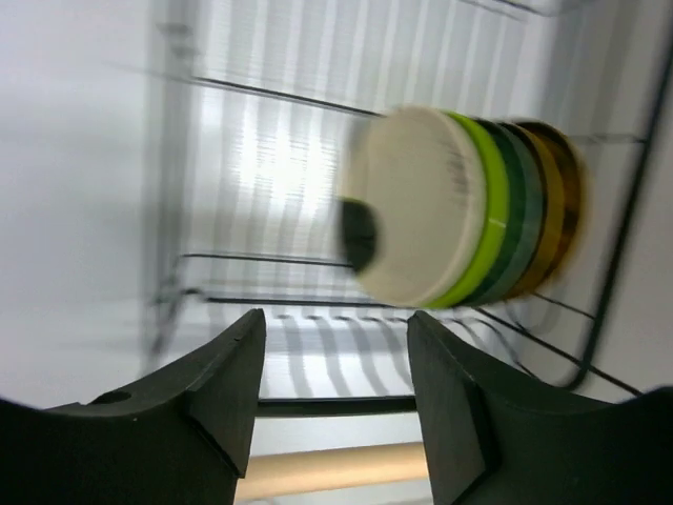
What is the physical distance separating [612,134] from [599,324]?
19.1 centimetres

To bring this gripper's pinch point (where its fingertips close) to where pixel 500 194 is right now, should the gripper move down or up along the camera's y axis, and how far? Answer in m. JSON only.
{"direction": "up", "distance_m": 0.062}

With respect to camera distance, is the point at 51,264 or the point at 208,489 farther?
the point at 51,264

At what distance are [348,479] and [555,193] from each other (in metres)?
0.23

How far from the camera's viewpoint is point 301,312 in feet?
1.27

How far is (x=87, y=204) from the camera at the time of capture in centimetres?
31.4

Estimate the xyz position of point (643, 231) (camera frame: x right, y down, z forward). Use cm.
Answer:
(24.5, -2.1, 33.5)

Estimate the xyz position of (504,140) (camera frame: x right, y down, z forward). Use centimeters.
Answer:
(11.0, -8.1, 28.4)

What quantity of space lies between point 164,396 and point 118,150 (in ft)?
0.97

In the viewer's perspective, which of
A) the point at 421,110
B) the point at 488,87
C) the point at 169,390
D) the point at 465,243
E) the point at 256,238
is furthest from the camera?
the point at 488,87

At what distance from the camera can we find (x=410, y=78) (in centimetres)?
36.8

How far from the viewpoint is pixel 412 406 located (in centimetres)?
26.5

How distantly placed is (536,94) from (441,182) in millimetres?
211

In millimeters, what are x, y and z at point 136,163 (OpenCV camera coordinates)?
(-161, -73, 318)

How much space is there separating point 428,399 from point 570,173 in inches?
9.73

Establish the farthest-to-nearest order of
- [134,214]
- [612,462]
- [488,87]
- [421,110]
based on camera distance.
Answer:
[488,87], [134,214], [421,110], [612,462]

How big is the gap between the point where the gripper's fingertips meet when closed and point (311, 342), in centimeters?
25.8

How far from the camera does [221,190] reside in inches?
13.45

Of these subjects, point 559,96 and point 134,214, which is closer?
point 134,214

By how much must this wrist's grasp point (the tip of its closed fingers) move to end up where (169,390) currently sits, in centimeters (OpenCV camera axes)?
(-3.1, 0.4, -7.0)

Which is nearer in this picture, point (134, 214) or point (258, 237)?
point (134, 214)

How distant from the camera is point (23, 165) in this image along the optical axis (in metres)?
0.30

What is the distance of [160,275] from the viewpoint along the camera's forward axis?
13.47 inches

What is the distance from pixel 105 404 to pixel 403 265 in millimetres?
264

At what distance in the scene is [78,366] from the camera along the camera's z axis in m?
0.34

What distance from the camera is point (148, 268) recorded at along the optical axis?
1.110ft

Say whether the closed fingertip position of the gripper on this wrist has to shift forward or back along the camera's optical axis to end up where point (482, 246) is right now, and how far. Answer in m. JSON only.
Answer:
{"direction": "forward", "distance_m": 0.118}
